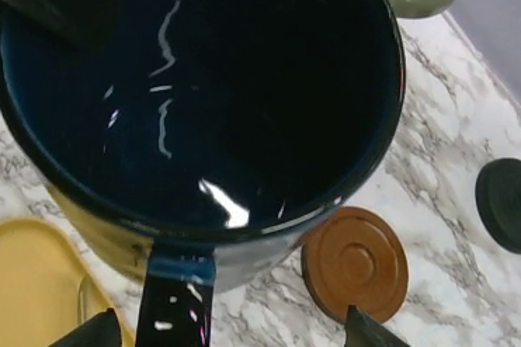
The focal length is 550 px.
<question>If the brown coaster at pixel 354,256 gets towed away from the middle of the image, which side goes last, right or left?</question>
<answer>Left.</answer>
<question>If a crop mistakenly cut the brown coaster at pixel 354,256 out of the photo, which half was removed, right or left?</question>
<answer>Right.</answer>
